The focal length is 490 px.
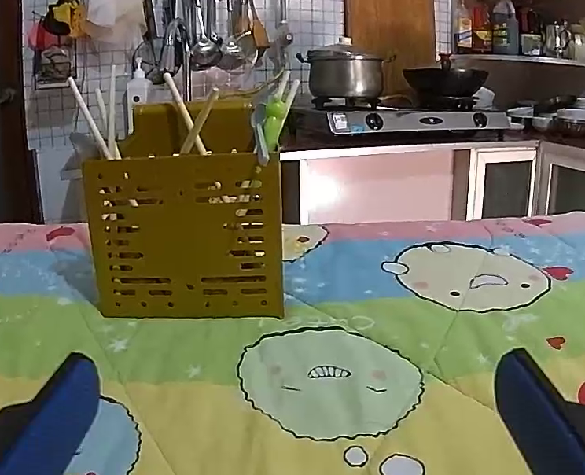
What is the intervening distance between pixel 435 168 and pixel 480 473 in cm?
138.0

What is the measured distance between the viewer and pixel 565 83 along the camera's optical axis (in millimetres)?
1915

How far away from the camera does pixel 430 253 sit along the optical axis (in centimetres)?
46.6

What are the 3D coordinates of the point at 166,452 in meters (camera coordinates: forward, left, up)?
(0.228, 0.065, -0.112)

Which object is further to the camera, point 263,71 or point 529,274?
point 263,71

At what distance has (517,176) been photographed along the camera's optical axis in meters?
1.560

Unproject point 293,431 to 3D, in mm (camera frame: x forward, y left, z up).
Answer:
(246, -1, -104)

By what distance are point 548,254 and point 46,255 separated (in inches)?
20.92

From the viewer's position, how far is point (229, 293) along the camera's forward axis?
0.376 meters

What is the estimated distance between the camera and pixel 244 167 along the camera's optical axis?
347 millimetres

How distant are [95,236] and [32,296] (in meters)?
0.103

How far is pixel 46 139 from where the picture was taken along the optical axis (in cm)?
153.3

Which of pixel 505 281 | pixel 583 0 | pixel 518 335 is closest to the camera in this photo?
pixel 518 335

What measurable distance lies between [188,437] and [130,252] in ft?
0.559

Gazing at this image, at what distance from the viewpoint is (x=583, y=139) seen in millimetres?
1627

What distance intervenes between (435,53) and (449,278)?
5.851 feet

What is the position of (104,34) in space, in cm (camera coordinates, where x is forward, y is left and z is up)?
(137.7, 60.8, 64.3)

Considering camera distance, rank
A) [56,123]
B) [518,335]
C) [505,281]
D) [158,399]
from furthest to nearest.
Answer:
[56,123] > [505,281] > [518,335] > [158,399]

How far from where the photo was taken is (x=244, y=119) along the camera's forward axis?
1.341 ft

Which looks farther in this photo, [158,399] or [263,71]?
[263,71]

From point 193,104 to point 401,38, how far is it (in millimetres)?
1702

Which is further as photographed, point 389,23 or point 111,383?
point 389,23

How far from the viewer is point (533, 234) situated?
50.1cm
